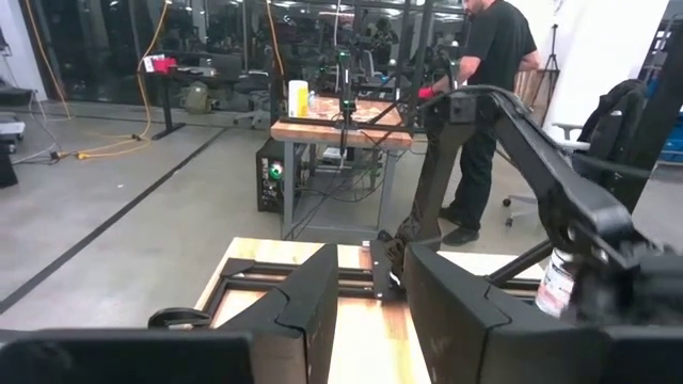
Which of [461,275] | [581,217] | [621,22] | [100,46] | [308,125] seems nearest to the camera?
[461,275]

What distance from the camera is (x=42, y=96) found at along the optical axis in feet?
14.925

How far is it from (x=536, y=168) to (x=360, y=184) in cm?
260.3

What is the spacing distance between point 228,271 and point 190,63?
4.075m

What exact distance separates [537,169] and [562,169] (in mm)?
27

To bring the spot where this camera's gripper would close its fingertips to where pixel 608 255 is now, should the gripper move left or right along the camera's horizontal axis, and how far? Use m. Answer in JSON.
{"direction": "right", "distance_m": 0.249}

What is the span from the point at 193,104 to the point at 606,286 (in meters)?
5.179

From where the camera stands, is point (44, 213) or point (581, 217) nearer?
point (581, 217)

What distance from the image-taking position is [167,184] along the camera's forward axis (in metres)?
3.126

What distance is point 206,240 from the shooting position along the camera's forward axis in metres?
2.362

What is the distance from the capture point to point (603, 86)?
3784 mm

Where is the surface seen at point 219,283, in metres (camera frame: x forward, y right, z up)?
(0.694, -0.250, -0.177)

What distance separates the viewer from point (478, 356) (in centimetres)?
6.2

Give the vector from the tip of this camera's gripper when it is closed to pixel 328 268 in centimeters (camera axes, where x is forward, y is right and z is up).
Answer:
(-2.4, -1.4, 0.1)

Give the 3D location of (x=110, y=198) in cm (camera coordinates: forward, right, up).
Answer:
(281.9, -191.9, -3.0)

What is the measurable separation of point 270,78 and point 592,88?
3.740 meters

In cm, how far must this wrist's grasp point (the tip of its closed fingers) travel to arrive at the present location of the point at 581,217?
34.3

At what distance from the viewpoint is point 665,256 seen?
325mm

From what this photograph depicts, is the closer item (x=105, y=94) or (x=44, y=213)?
(x=44, y=213)

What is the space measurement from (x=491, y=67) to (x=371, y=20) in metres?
2.522

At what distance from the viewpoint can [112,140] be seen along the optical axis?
13.107 ft

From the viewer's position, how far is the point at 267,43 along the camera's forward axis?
4254 mm

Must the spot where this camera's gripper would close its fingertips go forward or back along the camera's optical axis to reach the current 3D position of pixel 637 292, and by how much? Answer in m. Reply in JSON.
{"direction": "forward", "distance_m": 0.211}

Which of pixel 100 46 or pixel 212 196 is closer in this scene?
pixel 212 196

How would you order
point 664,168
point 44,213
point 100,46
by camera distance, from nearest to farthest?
point 44,213 → point 664,168 → point 100,46

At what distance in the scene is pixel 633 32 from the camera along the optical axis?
3522 millimetres

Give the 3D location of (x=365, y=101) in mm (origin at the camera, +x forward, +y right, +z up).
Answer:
(2385, 150, 645)
